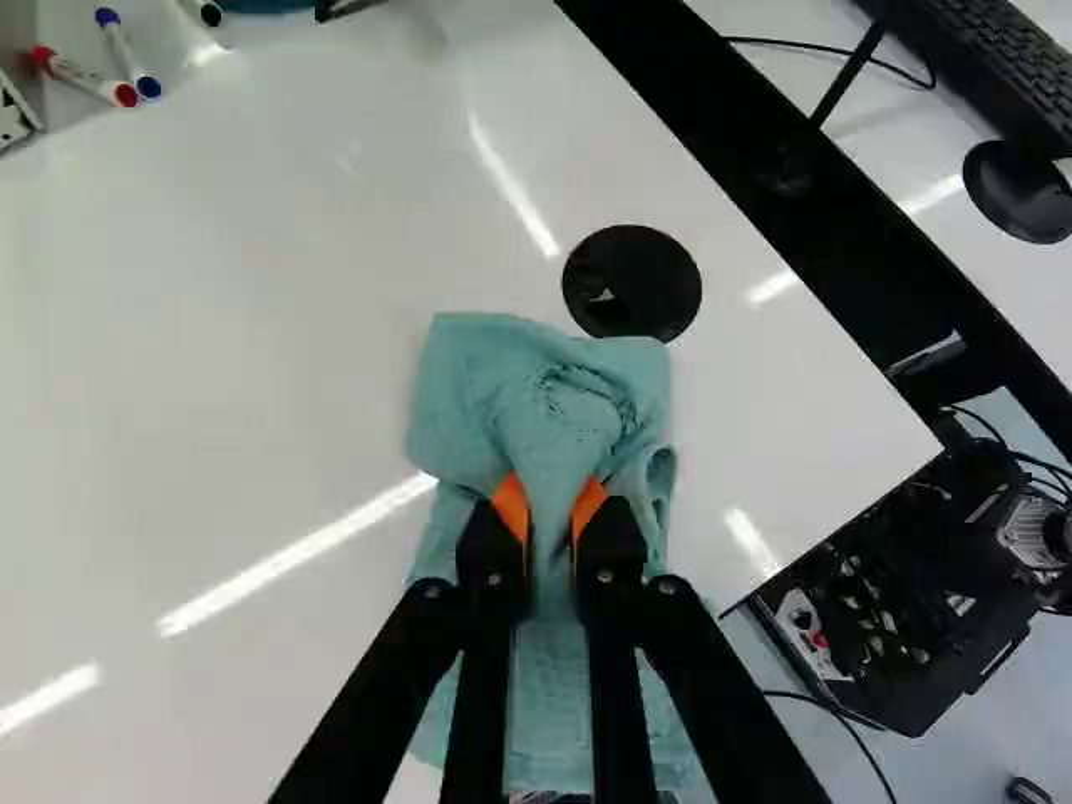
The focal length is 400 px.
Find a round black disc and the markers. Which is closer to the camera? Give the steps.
Round black disc: pixel (632, 282), depth ≈ 25.8 cm
Markers: pixel (124, 57), depth ≈ 29.3 cm
Compare the depths: 25.8 < 29.3
Answer: round black disc
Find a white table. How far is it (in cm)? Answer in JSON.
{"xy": [235, 386], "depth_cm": 23.8}
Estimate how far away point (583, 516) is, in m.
0.132
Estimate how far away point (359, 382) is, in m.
0.240
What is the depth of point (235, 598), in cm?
20.8
